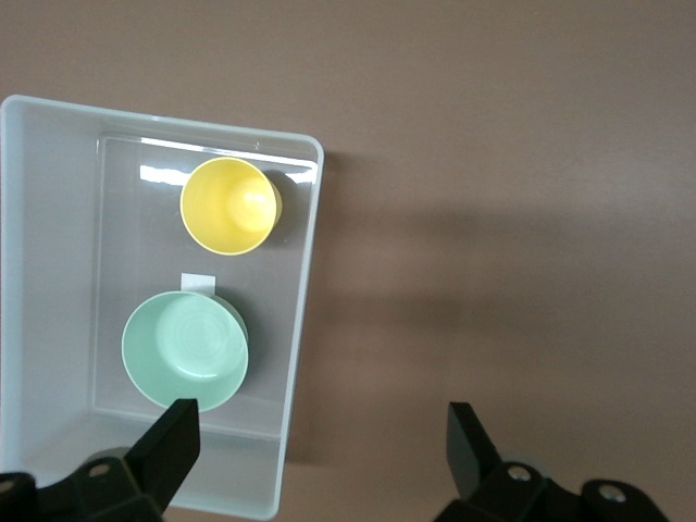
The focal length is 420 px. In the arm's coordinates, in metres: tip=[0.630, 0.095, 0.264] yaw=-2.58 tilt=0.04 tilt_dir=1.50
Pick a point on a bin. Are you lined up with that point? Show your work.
Bin: pixel (44, 272)
Going straight down, the gripper lands at: (347, 295)
Error right in the image ≈ -0.266 m
Error up in the image ≈ 0.037 m
Image right, in the arm's axes = (cos(yaw), sin(yaw)) = (cos(-2.58), sin(-2.58)) = (-0.846, -0.533)
Image up, in the arm's axes = (-sin(yaw), cos(yaw)) = (0.533, -0.846)
Move = error right * image right + error up * image up = -0.266 * (-0.846, -0.533) + 0.037 * (0.533, -0.846) = (0.245, 0.110) m
Goal = tip + move = (0.630, 0.095) + (0.245, 0.110) = (0.875, 0.205) m
Length of the move = sqrt(0.245^2 + 0.110^2) = 0.269 m
Lined up (within 0.02 m)? 0.269 >= 0.02, so no
